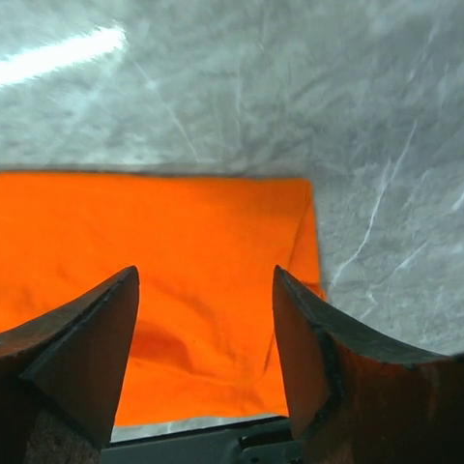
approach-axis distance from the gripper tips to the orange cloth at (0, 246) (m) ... 0.052
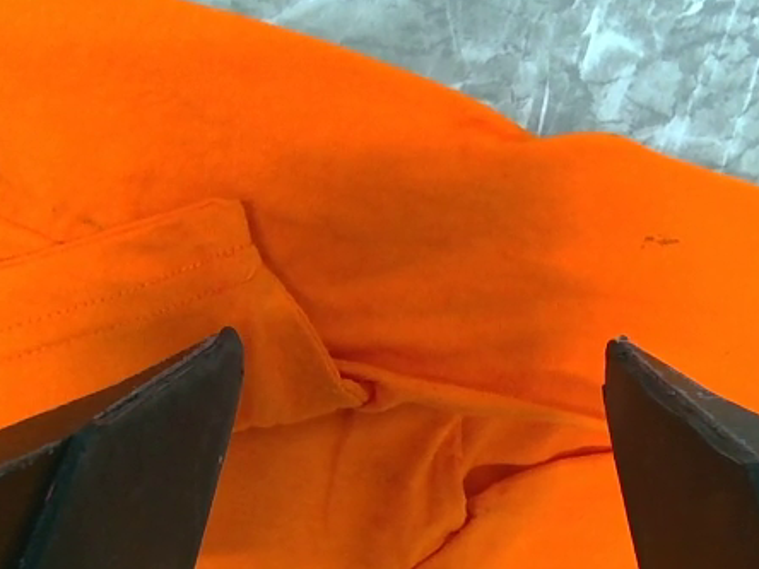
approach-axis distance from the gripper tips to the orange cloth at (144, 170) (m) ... 0.038
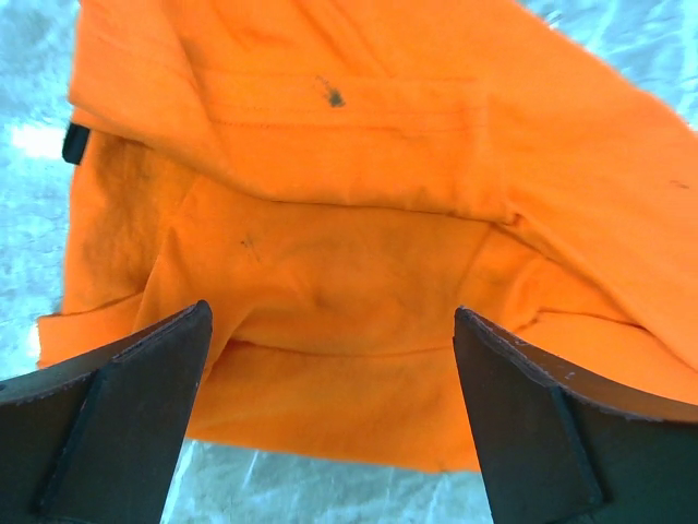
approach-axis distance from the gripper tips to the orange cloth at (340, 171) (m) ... 0.065
